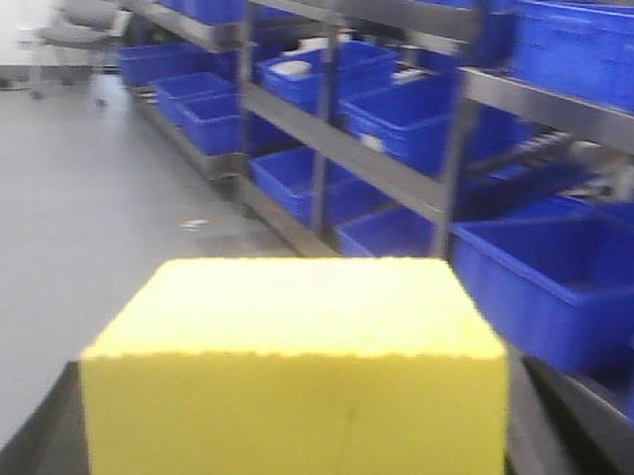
The yellow foam block @ (296, 422) sits 0.08 metres from the camera.
Point (301, 421) sits 0.08 metres from the camera.
The straight-line distance between point (369, 152) and the yellow foam block @ (296, 422) is 1.80 metres.
Seen from the camera, point (305, 153) lies at a depth of 2.65 metres.
Measured from the camera, point (2, 245) is 2.41 metres away.
